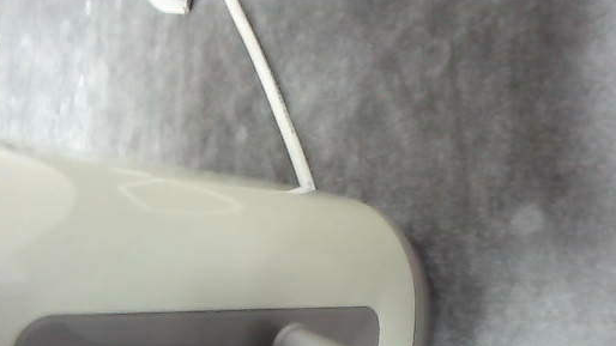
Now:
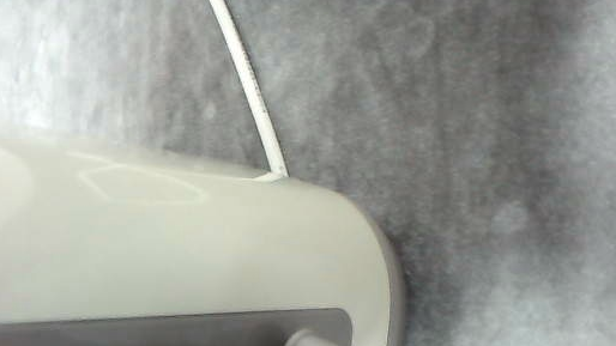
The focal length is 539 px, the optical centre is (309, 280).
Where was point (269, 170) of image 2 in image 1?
[298, 185]
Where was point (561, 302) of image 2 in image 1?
[577, 297]
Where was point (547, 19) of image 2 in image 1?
[553, 36]
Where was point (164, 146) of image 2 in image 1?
[199, 167]
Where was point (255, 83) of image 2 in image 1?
[284, 106]
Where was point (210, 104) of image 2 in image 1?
[241, 128]
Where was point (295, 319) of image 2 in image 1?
[325, 316]
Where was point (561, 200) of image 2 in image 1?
[573, 202]
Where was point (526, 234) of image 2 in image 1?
[542, 234]
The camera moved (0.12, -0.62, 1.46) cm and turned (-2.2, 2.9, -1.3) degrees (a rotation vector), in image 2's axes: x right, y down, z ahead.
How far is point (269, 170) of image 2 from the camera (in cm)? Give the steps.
Match in image 1: (298, 185)
Lens distortion: small
Corrected for the turn = (298, 185) rotated by (2.2, -2.9, 1.3) degrees = (273, 163)
Shift in y = 163 - 170 = -7 px, too small to triangulate
Depth by eye ≈ 25.8 cm
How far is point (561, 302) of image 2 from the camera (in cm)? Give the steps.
Match in image 1: (577, 297)
Lens distortion: small
Corrected for the turn = (577, 297) rotated by (2.2, -2.9, 1.3) degrees = (543, 282)
Shift in y = 282 - 302 = -20 px
Pixels from centre = 282 - 280 = 2 px
Depth = (focal length · move down - pixels from centre · move ahead) / shift = (539 · (-0.62) - 2 · 1.46) / (-20) = (-334.18 - 2.92) / (-20) = -337.1 / (-20) = 16.9 cm
